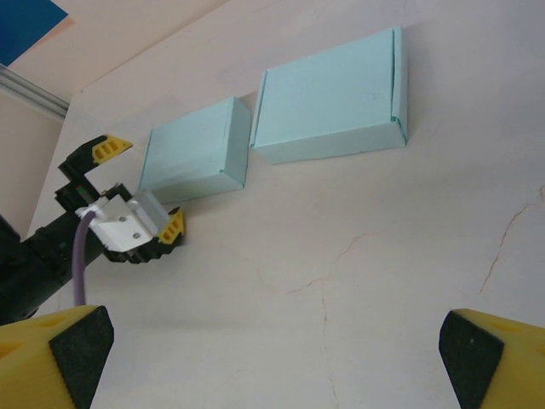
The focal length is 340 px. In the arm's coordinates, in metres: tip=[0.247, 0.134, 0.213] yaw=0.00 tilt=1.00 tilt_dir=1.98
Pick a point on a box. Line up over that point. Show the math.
Box: pixel (334, 102)
Spot straight below the gripper: (415, 343)
Error right in the picture ≈ -0.031 m
Error up in the picture ≈ 0.210 m
Picture right, in the arm's axes = (cos(yaw), sin(yaw)) = (cos(0.00), sin(0.00)) = (1.000, 0.000)
Picture up, in the arm's axes = (-sin(yaw), cos(yaw)) = (0.000, 1.000)
Move = error right · picture right + error up · picture up = -0.031 · (1.000, 0.000) + 0.210 · (0.000, 1.000) = (-0.031, 0.210) m
New position = tip + move = (0.247, 0.134) + (-0.031, 0.210) = (0.216, 0.344) m
Distance to move = √((-0.031)² + 0.210²) = 0.212 m
Lined up already (within 0.02 m)? 0.212 ≥ 0.02, so no
